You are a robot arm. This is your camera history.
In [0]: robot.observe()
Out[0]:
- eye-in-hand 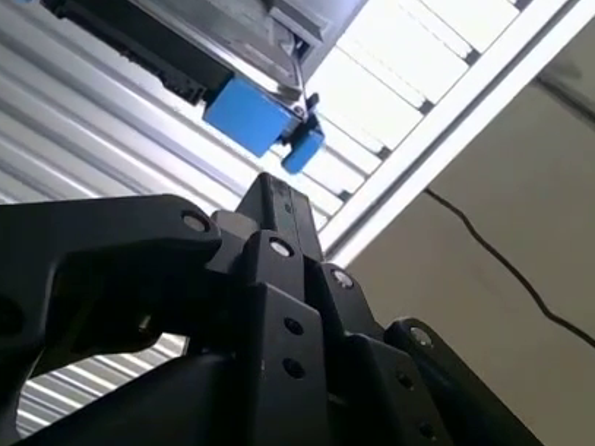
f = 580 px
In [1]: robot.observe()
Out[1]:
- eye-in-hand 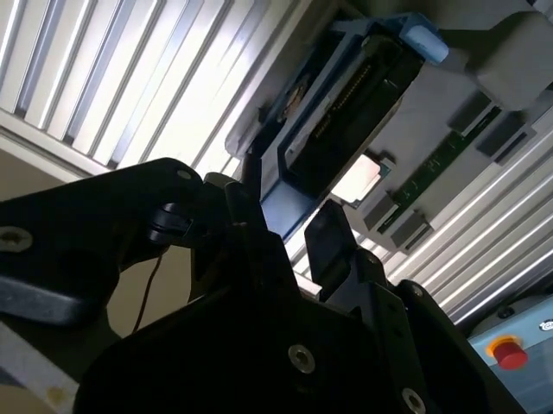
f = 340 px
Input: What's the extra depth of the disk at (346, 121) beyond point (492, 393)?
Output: 2.1 inches.
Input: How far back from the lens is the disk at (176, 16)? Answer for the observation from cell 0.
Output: 7.6 inches.
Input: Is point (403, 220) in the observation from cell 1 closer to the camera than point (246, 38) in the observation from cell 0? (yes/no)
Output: No.
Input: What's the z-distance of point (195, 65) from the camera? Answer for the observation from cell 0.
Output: 7.8 inches.
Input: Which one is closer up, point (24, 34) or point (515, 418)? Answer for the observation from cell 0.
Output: Point (515, 418).
